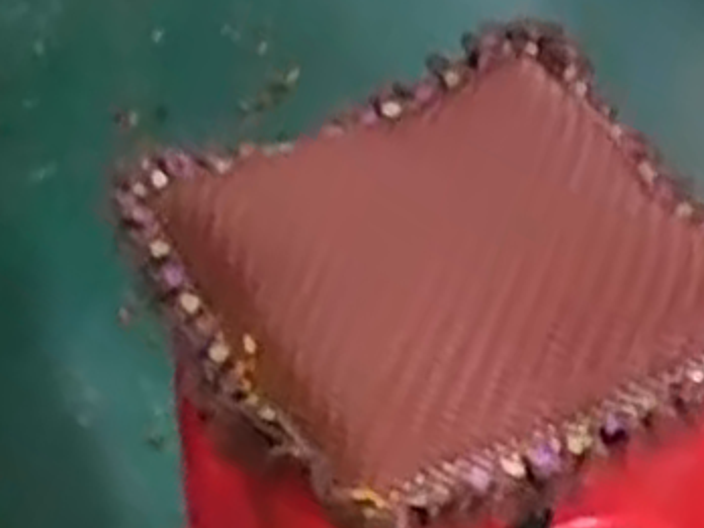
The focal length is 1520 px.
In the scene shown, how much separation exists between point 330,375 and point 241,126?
3.436ft

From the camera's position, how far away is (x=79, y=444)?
1.438 meters

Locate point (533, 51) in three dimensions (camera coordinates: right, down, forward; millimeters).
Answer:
(124, -145, 1034)

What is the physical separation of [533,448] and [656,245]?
0.167m

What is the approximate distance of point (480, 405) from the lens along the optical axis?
828 mm

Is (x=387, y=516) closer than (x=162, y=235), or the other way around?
(x=387, y=516)

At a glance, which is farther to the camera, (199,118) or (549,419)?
(199,118)

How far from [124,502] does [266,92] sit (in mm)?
667

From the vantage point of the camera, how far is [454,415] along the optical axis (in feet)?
2.706

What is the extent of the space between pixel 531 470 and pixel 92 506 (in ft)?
2.248

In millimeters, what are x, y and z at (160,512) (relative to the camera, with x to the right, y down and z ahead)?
(-168, 220, 1357)

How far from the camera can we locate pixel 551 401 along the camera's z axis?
830 millimetres

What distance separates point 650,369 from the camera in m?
0.840

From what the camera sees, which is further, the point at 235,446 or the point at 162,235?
the point at 162,235

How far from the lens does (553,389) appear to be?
0.833 meters

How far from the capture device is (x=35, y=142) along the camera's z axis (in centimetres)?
180.7

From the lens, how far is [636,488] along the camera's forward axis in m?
0.885

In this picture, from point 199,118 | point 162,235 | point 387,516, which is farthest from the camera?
point 199,118

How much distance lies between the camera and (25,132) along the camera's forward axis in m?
1.816

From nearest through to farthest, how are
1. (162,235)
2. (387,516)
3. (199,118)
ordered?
(387,516) → (162,235) → (199,118)

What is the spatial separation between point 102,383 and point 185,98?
0.494 m

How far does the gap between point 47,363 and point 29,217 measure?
0.814ft

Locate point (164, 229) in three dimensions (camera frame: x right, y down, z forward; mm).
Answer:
(-112, -21, 922)
